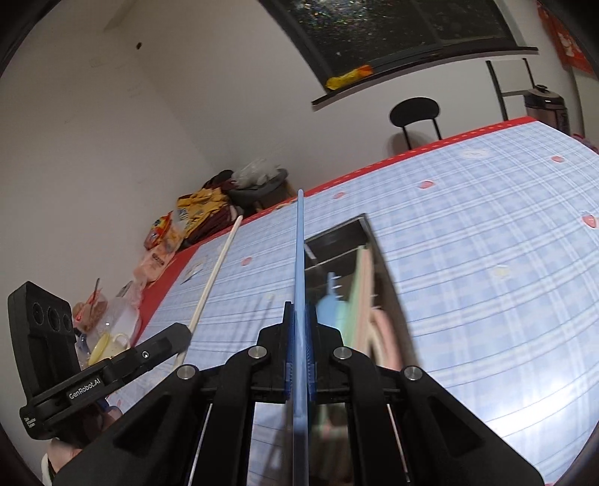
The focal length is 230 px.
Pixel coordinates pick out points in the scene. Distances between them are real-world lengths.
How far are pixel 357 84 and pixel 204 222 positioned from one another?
959 millimetres

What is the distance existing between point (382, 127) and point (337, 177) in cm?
38.7

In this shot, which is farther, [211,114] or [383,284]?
[211,114]

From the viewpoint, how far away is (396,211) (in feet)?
1.022

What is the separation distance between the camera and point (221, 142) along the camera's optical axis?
4.047 feet

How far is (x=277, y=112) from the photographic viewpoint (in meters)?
1.078

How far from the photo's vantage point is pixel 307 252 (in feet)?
0.965

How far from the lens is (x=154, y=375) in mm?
307

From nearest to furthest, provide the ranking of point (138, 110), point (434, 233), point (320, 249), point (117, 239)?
point (434, 233)
point (320, 249)
point (117, 239)
point (138, 110)

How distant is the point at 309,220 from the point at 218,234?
38.8cm

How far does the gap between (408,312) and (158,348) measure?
0.205 meters

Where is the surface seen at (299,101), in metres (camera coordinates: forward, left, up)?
(1.023, -0.006, 0.765)

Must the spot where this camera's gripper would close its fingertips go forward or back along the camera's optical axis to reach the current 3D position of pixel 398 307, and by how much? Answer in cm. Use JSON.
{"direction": "forward", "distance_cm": 2.4}

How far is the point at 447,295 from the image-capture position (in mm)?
173

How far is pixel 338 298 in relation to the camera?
21.4 centimetres

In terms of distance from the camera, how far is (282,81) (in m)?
0.964

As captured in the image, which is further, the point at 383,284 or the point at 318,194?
the point at 318,194

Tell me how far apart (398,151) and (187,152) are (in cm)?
122.2

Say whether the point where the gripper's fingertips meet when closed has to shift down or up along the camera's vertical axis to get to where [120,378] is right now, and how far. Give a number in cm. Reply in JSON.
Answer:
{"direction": "down", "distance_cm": 4.2}

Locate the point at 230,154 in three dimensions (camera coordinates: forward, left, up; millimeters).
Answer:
(1278, 413, 570)

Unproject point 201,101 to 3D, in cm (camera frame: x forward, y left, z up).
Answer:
(107.8, 57.5, 87.3)

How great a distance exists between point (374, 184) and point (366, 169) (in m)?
0.092

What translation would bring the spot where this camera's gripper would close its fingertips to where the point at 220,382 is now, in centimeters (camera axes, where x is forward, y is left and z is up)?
(-6.6, 2.6, -0.7)

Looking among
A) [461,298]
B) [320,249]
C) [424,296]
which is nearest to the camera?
[461,298]

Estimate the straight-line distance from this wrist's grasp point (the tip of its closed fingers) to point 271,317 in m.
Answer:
0.166

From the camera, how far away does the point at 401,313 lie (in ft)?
0.487

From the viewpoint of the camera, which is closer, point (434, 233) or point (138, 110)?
point (434, 233)
